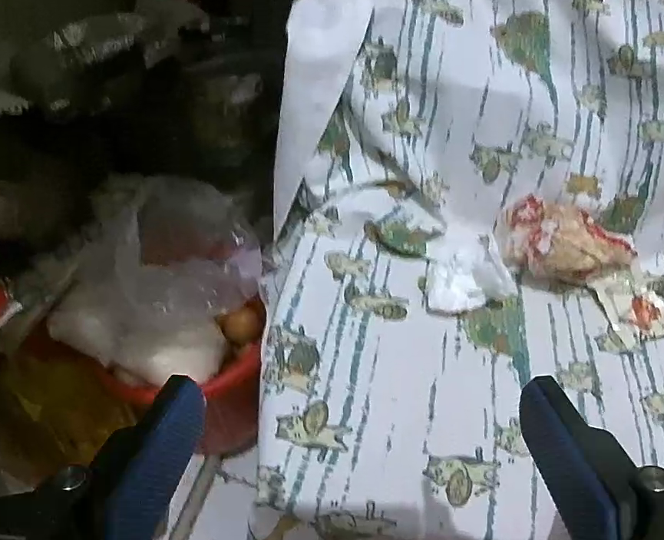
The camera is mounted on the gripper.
| nearest to cam (the surface at [554, 28]|the counter seen at [440, 396]) | the counter seen at [440, 396] |
| measured distance the counter seen at [440, 396] to the surface at [237, 36] | 367 millimetres |
| estimated depth of the surface at [494, 117] | 417 millimetres |
